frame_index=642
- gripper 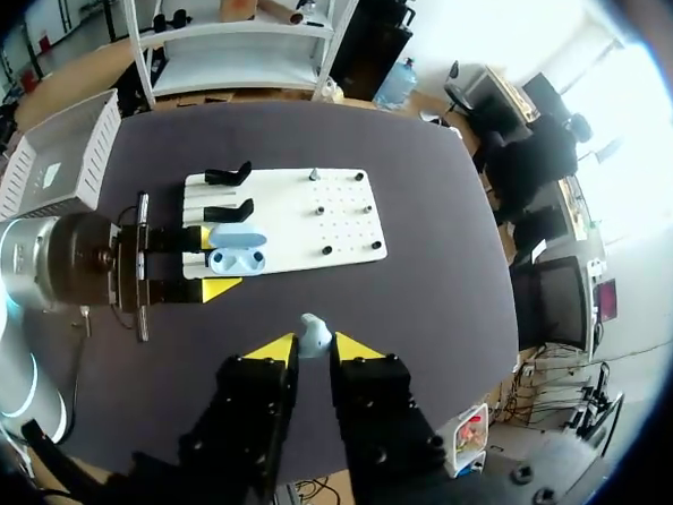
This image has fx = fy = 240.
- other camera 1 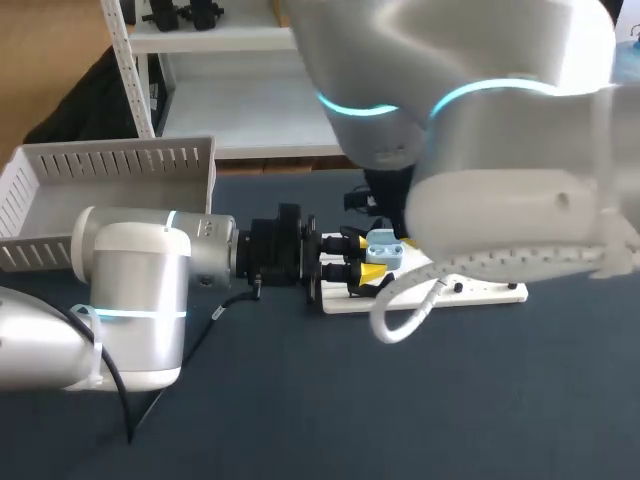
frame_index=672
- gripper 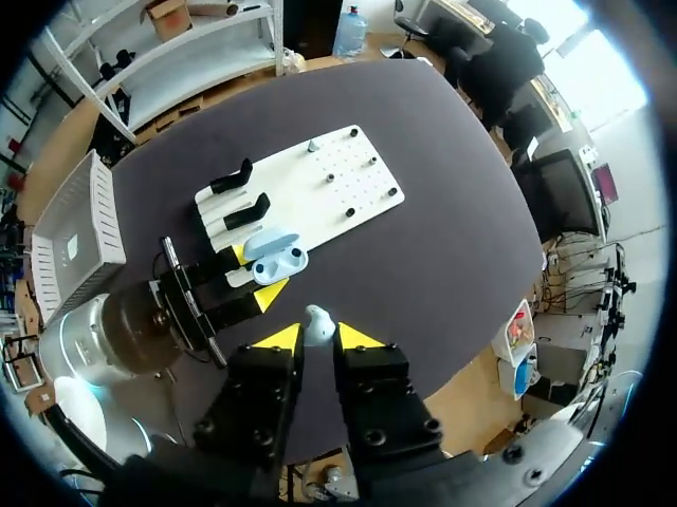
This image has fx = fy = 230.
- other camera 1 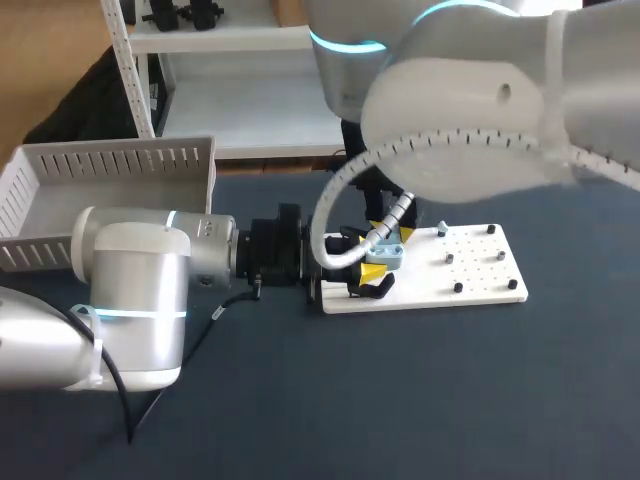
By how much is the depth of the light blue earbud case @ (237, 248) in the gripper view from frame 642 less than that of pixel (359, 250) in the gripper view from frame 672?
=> 14.2 cm
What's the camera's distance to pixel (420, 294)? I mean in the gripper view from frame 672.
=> 32.8 cm
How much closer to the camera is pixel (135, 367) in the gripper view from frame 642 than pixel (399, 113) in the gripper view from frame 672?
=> 17.0 cm
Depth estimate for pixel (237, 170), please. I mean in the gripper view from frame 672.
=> 32.0 cm
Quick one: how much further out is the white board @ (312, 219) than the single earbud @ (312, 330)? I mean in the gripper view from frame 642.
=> 24.4 cm
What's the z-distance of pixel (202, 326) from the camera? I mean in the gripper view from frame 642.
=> 26.1 cm
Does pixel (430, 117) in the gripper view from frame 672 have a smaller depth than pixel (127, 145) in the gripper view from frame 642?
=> no
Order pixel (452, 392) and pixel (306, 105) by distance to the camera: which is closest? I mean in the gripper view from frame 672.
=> pixel (306, 105)
